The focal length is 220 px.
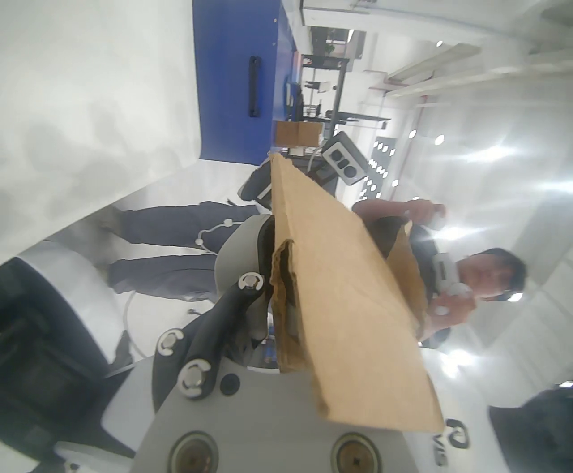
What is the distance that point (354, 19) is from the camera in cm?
407.1

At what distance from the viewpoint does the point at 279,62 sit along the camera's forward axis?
0.583m

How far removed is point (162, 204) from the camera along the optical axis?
146.4 centimetres

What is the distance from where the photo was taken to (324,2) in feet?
13.109

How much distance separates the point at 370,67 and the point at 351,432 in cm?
773.6

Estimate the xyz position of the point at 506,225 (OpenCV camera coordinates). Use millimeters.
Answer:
(4490, -204, 3925)

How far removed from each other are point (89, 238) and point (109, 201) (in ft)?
2.651

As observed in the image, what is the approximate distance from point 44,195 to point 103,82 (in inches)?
7.00

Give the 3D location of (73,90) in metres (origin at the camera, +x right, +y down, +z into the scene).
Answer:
(-0.257, -0.183, 0.245)

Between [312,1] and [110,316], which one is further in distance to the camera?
[312,1]

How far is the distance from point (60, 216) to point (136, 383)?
1.029 ft

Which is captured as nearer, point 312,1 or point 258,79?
point 258,79

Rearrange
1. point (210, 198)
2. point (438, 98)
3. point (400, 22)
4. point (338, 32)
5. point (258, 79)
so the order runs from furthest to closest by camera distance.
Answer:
point (438, 98), point (338, 32), point (400, 22), point (210, 198), point (258, 79)

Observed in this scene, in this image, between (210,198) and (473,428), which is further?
(210,198)

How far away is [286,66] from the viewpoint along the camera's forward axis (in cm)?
73.7

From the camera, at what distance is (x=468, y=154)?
15.405 feet

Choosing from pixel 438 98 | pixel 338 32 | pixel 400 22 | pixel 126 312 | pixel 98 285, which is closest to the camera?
pixel 98 285

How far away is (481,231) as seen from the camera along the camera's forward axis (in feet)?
14.313

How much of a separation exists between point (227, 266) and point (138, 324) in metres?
1.666

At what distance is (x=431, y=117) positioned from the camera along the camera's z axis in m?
5.804

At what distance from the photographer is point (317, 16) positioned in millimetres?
4277

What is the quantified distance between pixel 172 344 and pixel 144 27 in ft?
1.639

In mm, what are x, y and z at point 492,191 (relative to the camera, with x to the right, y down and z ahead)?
(4459, -935, 4198)
